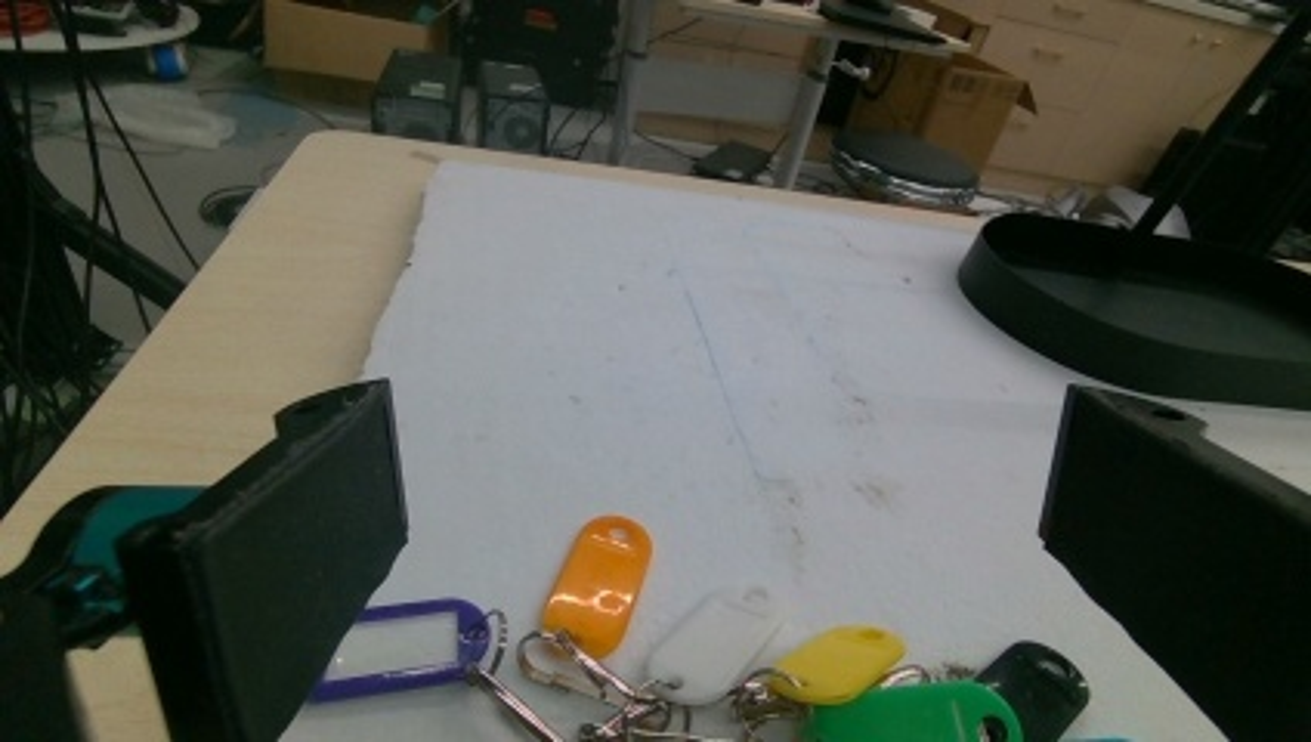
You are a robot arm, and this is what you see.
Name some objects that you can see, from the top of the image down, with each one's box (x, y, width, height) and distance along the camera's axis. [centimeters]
1. black speaker: [371, 49, 90, 93], 138.8 cm
2. cardboard box: [847, 56, 189, 114], 212.3 cm
3. black speaker: [479, 62, 71, 93], 157.2 cm
4. black round stool: [832, 130, 148, 77], 129.7 cm
5. black tray: [959, 213, 352, 195], 42.4 cm
6. orange key tag: [541, 516, 111, 143], 18.0 cm
7. white key tag: [646, 587, 136, 118], 17.0 cm
8. purple key tag: [309, 597, 183, 105], 16.3 cm
9. yellow key tag: [770, 625, 136, 80], 16.3 cm
10. black key tag: [977, 643, 114, 99], 17.6 cm

